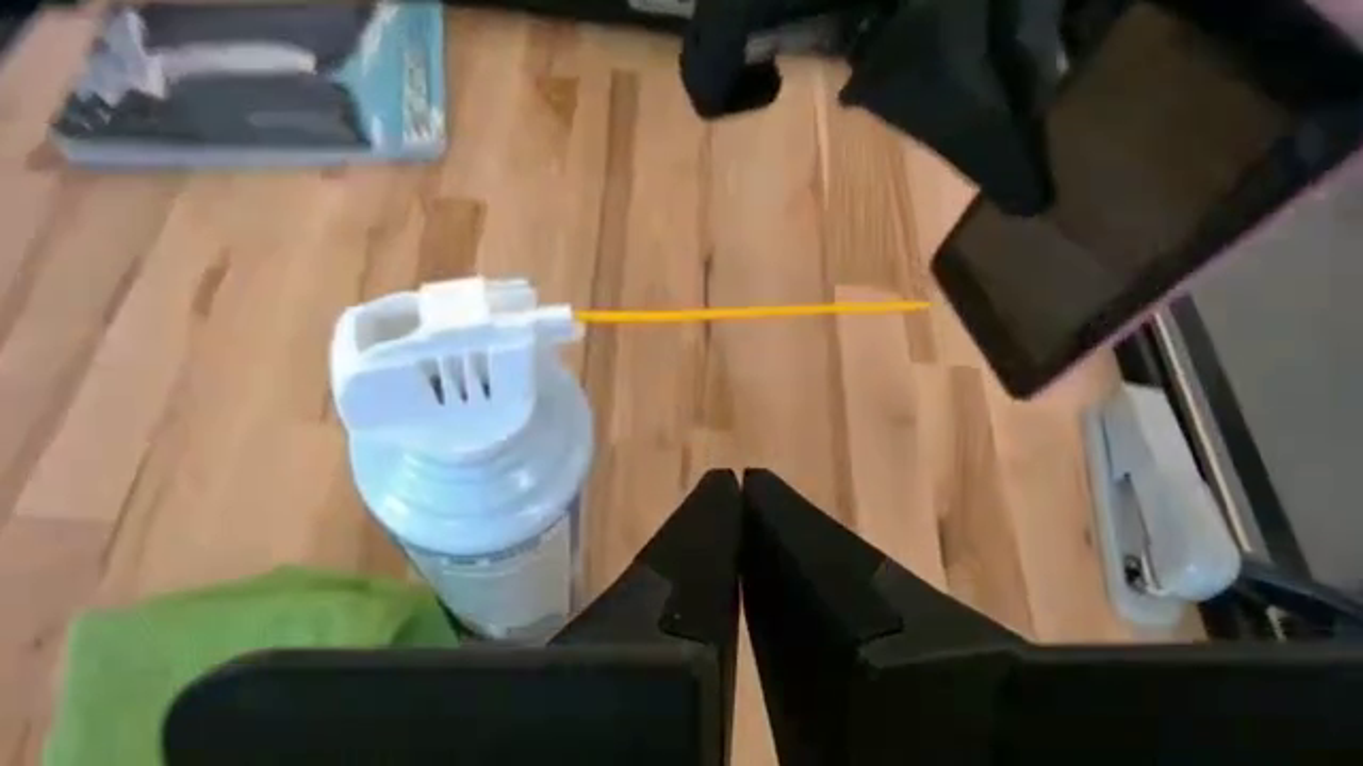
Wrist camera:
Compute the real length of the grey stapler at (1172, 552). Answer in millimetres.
116 mm.

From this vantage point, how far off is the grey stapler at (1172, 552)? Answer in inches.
13.0 in.

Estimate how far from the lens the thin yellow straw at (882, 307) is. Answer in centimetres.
43.1 cm.

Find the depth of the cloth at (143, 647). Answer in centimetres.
27.5 cm.

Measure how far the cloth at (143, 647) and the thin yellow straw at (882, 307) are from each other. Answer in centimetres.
40.7 cm.

